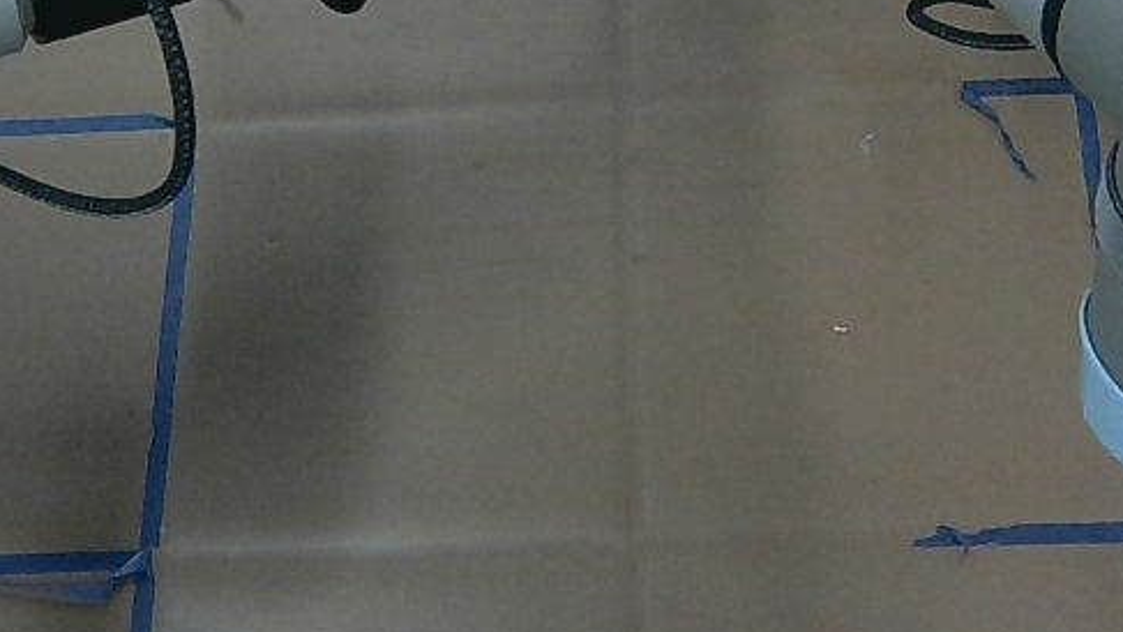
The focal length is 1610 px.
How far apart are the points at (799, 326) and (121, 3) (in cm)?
42.5
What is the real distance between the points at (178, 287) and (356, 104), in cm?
13.7
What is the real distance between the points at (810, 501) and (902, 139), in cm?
20.1
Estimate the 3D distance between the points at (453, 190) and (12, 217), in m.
0.241
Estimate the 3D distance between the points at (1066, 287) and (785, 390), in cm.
15.5
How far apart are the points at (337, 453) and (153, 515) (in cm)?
9.6
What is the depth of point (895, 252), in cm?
83.9
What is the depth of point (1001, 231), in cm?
84.1
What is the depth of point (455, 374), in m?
0.831
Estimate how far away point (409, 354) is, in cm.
83.3
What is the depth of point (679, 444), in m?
0.804
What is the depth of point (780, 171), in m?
0.863
